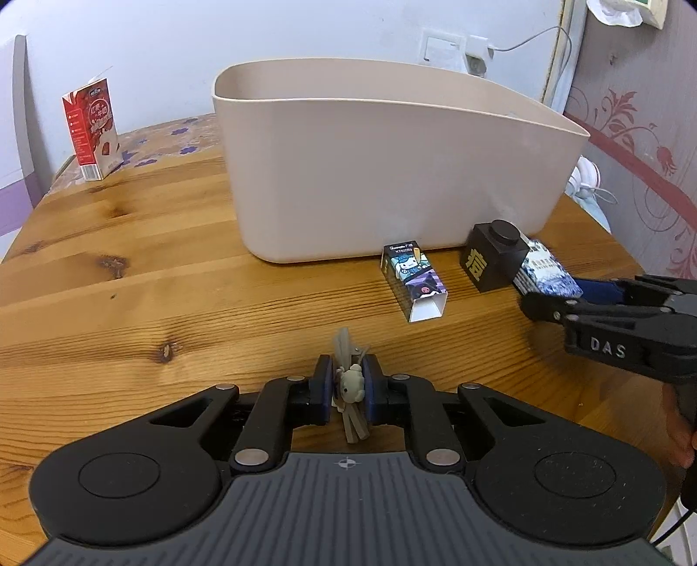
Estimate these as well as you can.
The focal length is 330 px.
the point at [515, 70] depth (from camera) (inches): 22.9
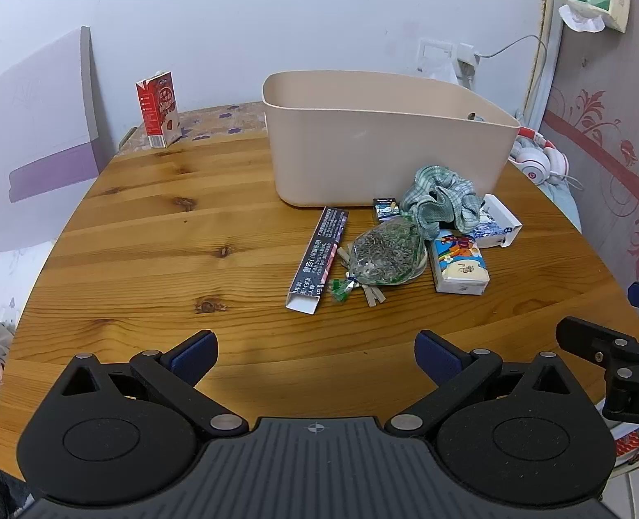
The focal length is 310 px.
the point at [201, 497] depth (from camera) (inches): 1.5
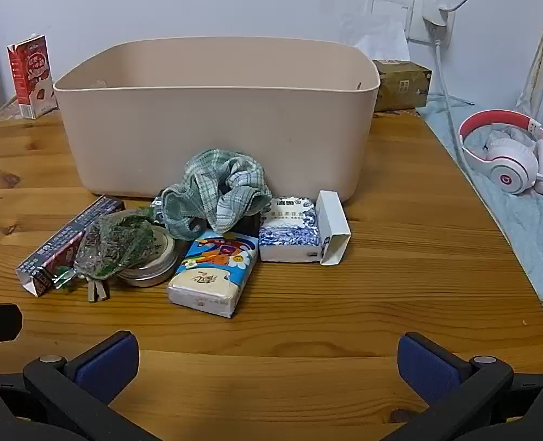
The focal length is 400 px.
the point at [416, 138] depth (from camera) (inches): 20.7
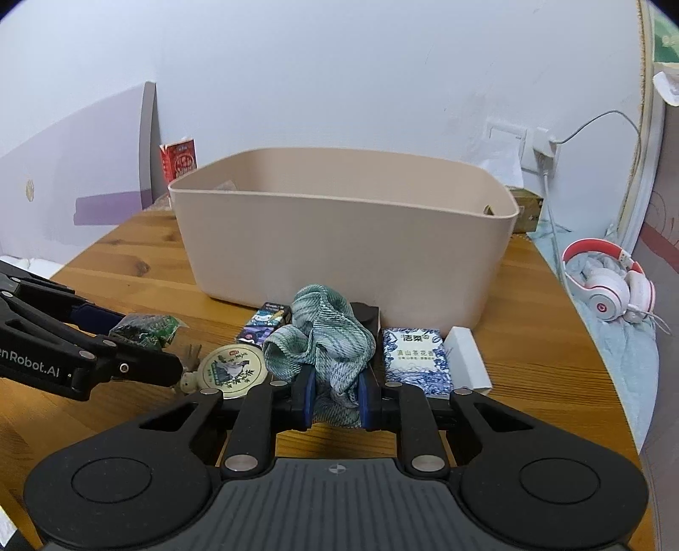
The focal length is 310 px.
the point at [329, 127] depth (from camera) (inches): 23.6
